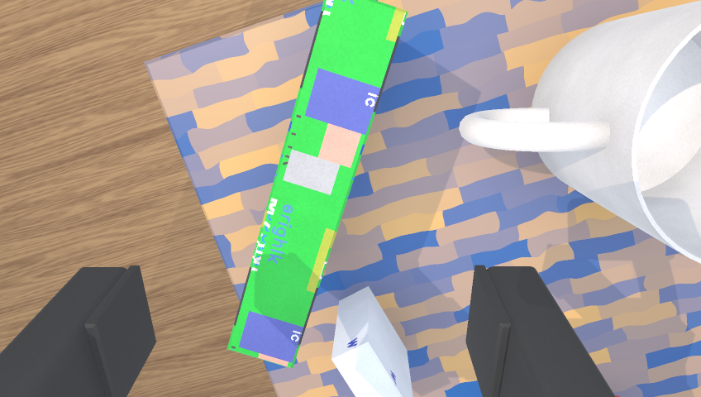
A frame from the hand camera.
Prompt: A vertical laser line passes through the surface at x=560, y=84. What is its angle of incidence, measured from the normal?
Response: ~89°

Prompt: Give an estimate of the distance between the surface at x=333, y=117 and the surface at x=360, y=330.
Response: ~4.4 in

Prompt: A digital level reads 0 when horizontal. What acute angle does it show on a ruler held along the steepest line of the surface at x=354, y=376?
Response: ~0°

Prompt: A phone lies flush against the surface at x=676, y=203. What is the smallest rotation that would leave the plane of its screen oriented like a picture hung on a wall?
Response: ~0°

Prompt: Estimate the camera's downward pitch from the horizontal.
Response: ~75°

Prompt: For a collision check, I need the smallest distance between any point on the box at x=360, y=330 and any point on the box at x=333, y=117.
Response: ~0.9 in

